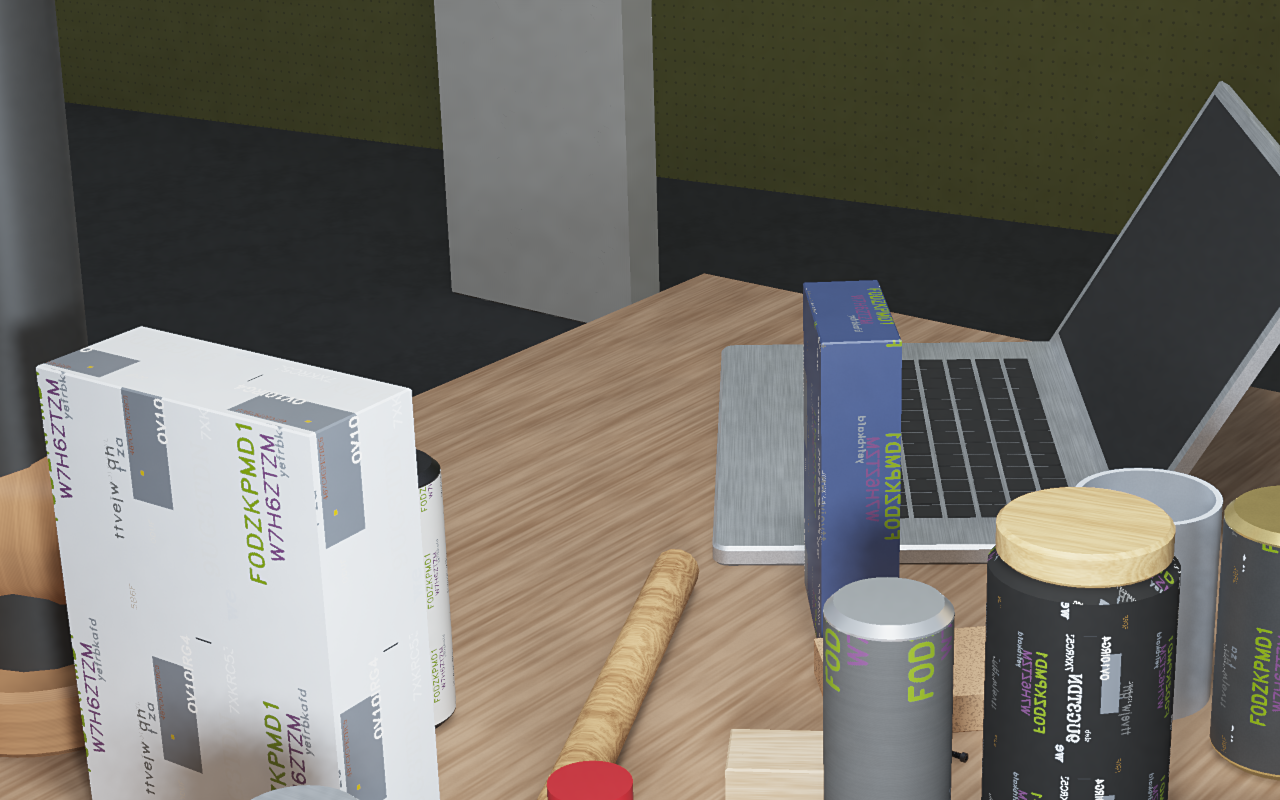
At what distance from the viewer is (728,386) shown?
4.981 feet

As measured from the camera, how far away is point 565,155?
11.873 ft

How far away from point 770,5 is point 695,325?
270.4 centimetres

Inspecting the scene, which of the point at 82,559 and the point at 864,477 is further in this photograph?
the point at 864,477

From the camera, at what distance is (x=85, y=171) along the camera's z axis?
470.5 cm

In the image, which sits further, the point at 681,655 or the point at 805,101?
the point at 805,101

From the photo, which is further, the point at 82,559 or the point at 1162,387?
the point at 1162,387

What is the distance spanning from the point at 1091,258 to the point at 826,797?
3.100 metres

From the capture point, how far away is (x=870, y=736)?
36.42 inches

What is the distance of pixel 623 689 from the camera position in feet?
3.611

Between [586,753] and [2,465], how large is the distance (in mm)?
305

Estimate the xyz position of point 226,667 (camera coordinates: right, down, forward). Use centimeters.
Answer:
(-17.4, 11.2, 96.6)

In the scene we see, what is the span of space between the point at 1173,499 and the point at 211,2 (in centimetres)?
412.9

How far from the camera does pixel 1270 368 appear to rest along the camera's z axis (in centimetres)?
341.7

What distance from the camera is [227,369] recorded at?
96.6cm

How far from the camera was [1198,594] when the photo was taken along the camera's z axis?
1.087 metres

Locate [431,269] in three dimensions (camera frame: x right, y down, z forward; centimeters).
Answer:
(-36.3, -22.7, 400.4)
